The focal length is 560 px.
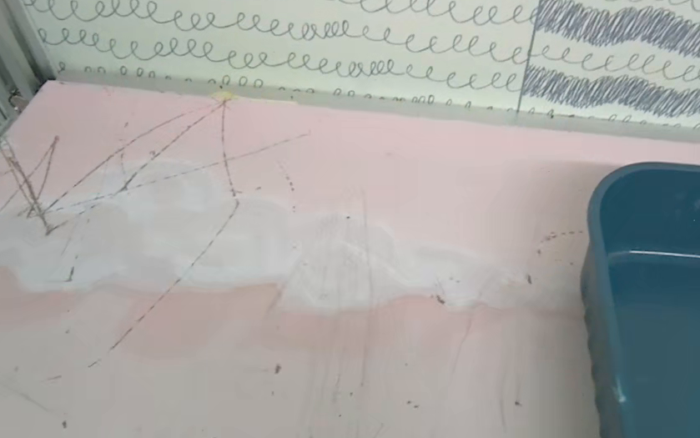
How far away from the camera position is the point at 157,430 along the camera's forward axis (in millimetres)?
291

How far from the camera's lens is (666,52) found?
39.2 centimetres

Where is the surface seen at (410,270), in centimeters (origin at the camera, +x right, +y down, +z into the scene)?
(3.9, 2.9, 33.9)

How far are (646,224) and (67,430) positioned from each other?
32.0 cm

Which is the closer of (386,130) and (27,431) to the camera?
(27,431)

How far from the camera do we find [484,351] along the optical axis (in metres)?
0.300

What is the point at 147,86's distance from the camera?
0.483m

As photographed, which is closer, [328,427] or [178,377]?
[328,427]

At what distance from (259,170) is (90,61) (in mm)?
196

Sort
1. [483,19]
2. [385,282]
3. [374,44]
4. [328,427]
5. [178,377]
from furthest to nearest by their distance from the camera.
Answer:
[374,44] → [483,19] → [385,282] → [178,377] → [328,427]

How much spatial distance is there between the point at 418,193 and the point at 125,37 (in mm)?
263

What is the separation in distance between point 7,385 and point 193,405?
0.292ft

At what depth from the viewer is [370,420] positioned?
28.3 cm

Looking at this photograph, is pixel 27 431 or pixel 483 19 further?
pixel 483 19

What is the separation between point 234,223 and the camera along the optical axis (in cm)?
37.2

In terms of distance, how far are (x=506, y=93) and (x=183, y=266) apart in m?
0.270

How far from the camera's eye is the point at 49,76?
50.7 centimetres

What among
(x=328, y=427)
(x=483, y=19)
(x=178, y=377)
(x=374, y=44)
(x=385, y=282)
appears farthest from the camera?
(x=374, y=44)

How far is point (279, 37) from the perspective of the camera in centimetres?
45.3

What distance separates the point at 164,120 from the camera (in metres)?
0.436

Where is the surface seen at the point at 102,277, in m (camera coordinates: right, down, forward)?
(-0.132, 0.031, 0.350)

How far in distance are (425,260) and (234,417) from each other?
5.21 inches

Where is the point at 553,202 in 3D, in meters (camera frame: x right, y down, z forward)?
(0.142, -0.011, 0.369)
